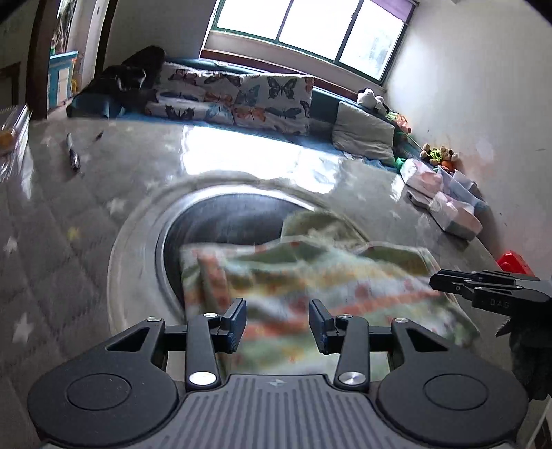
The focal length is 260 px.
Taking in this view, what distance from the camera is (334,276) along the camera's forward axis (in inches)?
9.03

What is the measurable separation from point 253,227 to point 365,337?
0.209 metres

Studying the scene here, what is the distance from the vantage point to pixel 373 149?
1855 millimetres

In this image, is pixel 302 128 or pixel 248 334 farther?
pixel 302 128

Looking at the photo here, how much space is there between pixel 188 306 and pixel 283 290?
0.249 ft

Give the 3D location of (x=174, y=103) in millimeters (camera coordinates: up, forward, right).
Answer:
(871, 1329, -646)

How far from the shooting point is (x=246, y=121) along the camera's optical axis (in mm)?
1556

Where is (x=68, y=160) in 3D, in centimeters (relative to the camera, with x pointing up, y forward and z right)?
(11.8, 25.9, -29.8)

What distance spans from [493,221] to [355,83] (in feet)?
6.639

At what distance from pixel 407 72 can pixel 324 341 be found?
310.6 centimetres

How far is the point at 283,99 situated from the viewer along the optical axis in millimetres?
1626

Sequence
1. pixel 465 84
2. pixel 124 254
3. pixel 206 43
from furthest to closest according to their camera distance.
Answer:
pixel 206 43, pixel 465 84, pixel 124 254

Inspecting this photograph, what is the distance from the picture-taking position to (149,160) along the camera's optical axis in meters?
0.316

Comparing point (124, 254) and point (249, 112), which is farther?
point (249, 112)

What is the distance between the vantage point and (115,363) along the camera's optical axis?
0.061 meters

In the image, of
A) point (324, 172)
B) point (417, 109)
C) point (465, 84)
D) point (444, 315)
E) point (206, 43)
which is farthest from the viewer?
point (417, 109)

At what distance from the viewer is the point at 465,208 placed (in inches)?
17.86

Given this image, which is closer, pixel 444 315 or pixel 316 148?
pixel 444 315

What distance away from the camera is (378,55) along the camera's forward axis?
2.226 m

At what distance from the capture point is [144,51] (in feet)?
3.786

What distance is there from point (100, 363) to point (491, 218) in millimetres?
2100

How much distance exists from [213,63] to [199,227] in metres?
1.785

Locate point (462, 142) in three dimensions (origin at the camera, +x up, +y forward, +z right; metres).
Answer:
(0.838, 1.603, 1.533)
